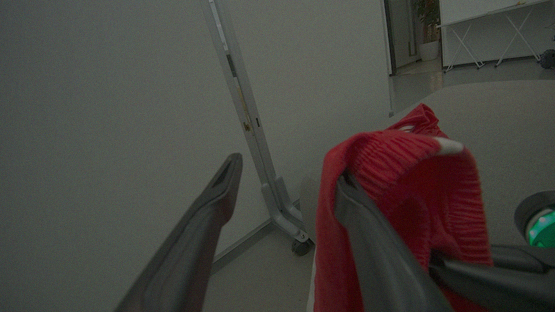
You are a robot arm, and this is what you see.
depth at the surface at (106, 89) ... 54.3 centimetres.
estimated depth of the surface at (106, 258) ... 58.5 centimetres.
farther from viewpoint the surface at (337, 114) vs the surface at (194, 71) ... The surface at (337, 114).
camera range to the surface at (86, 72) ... 51.3 centimetres.
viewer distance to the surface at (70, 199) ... 52.7 centimetres.
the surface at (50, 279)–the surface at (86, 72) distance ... 54.7 centimetres.
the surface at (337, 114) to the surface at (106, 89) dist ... 91.2 centimetres.
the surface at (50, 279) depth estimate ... 51.5 centimetres.
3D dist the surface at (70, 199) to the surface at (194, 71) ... 48.7 centimetres.
